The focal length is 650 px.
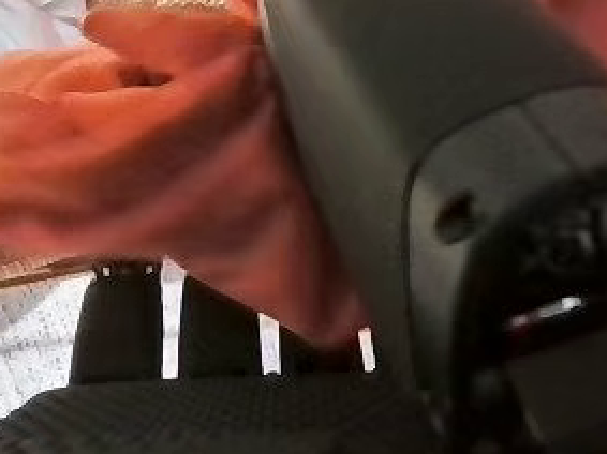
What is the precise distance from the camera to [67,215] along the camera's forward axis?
9.4 centimetres

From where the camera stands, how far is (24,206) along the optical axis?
0.304 feet

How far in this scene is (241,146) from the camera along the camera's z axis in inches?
3.75

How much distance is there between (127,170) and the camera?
94mm

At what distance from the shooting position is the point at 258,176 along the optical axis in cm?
9.7

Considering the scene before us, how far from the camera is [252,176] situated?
3.80 inches

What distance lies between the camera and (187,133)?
94mm

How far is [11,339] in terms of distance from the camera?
717 millimetres
